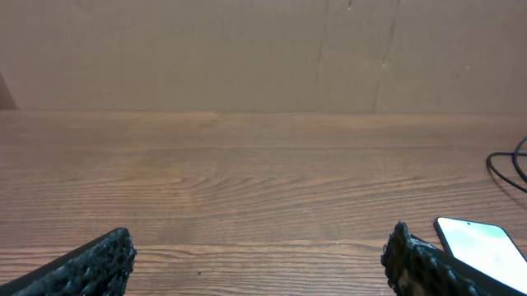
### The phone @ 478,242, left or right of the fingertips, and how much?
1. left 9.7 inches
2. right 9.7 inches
2

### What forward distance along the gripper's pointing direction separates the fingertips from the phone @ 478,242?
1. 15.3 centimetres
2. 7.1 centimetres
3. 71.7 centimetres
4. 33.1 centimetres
1

